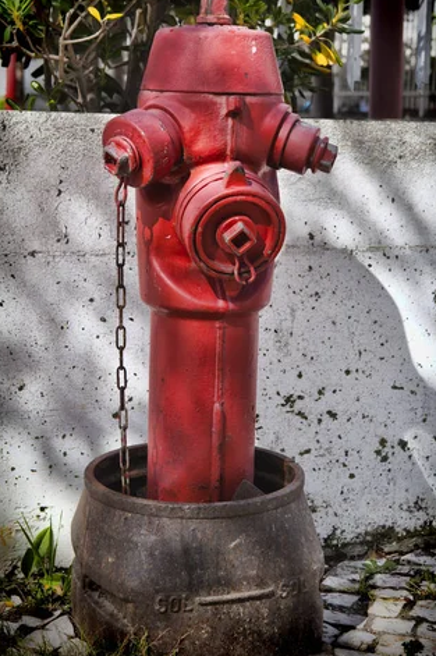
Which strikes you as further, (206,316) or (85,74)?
(85,74)

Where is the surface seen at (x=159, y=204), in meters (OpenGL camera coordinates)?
(-0.17, 0.36, -2.77)

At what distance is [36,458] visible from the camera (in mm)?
3499

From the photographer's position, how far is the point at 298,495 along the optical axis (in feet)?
9.66

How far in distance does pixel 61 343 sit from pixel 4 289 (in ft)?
0.92

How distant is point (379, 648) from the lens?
311cm

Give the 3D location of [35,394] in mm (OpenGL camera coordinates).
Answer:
(-656, -240, -3458)

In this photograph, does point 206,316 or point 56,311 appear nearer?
point 206,316

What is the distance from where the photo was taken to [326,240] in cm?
371

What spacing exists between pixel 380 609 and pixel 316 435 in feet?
2.31

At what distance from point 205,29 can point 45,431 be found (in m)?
1.58

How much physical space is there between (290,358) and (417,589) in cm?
97

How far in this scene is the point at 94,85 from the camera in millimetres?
3895

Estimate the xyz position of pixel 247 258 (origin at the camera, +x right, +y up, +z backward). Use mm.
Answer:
(82, 195, -2672)

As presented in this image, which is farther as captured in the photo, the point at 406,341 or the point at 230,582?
the point at 406,341

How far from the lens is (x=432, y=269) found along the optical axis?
3.87 m

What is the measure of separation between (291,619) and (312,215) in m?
1.53

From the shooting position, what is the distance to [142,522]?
2.78 m

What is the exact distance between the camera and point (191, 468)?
9.52 feet

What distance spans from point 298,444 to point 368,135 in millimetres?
1242

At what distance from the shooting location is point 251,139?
2.69 metres
